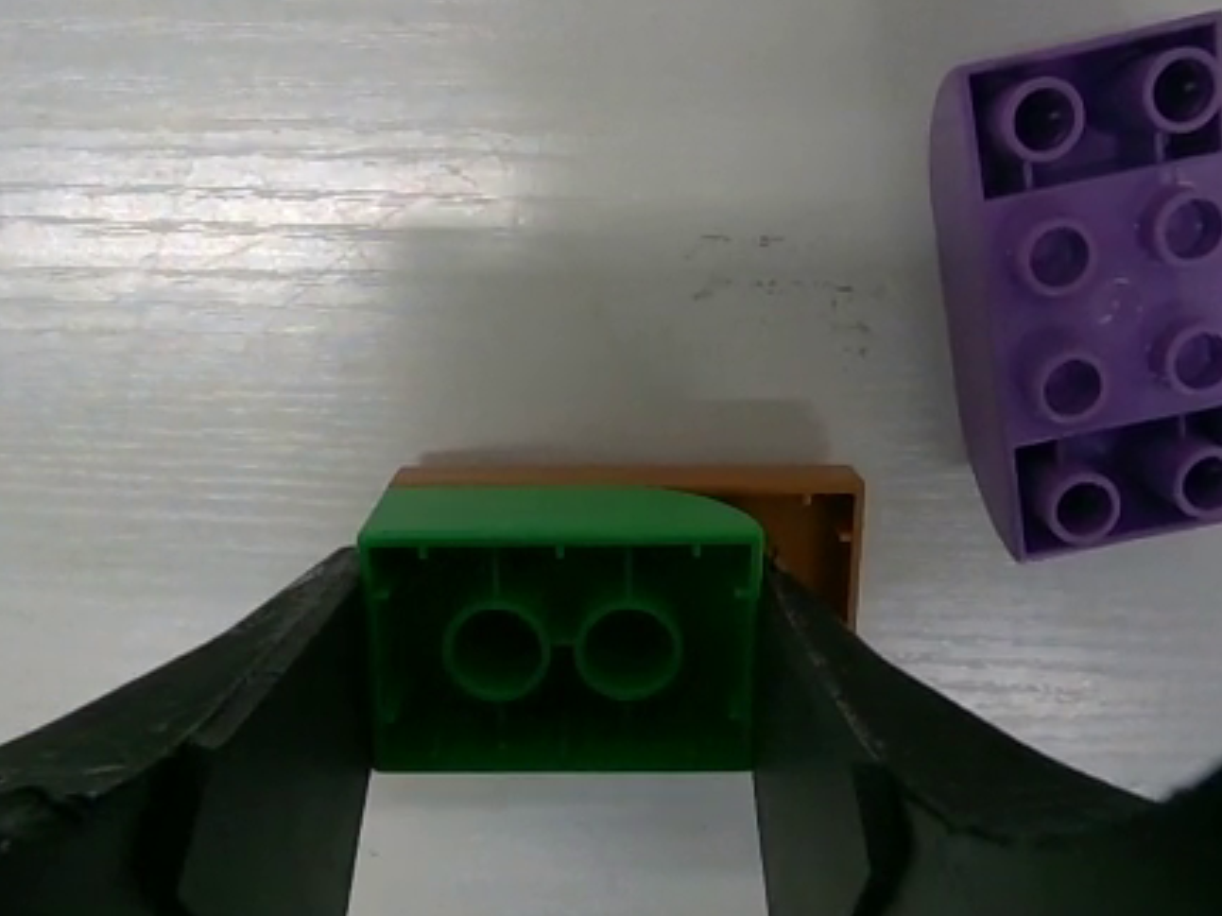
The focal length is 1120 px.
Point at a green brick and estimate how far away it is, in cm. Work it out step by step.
Pixel: (557, 628)
Opposite edges: (370, 629), (752, 629)
Span in pixels = 752 - 370 = 382 px
Real span ≈ 4.6 cm
Depth = focal length * real span / span in pixels = 1120 * 4.6 / 382 = 13.5 cm
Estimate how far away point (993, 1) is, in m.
0.144
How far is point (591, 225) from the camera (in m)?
0.152
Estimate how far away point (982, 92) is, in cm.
13.3
